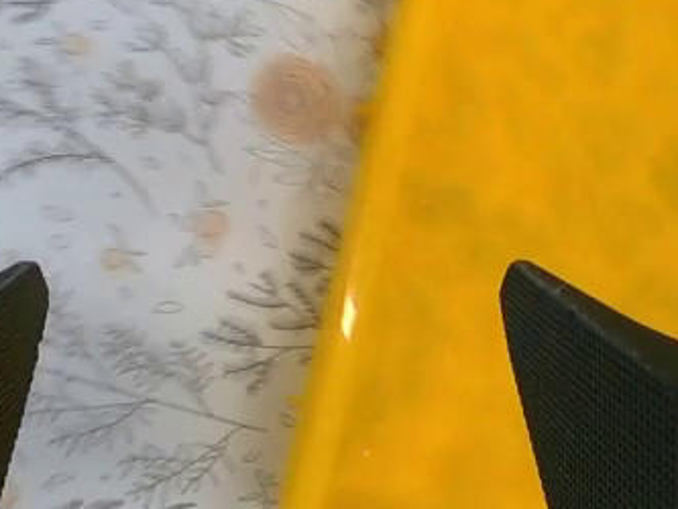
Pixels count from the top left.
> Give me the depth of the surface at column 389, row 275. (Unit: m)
That's 0.357 m.
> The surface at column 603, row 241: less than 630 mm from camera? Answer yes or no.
Yes
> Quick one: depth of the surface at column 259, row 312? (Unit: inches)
Approximately 13.3 in.
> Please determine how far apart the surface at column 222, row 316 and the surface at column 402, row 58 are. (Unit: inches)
The distance is about 5.0 in.
